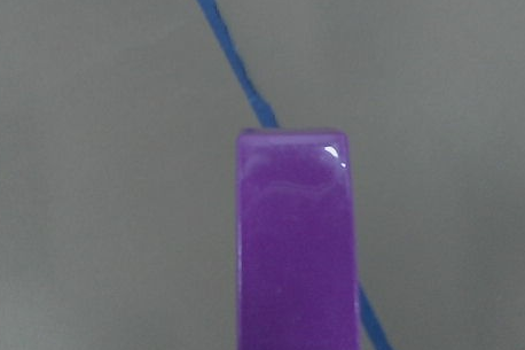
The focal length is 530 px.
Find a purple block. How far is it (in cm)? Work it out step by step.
Location: (297, 266)
Edge pixels: (237, 255), (354, 255)
Apparent size = 354 − 237 = 117 px
Real size ≈ 2.9 cm
Distance = focal length × real size ÷ apparent size = 530 × 2.9 ÷ 117 = 13.1 cm
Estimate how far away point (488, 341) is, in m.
0.336
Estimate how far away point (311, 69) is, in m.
0.310
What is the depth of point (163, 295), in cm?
29.6
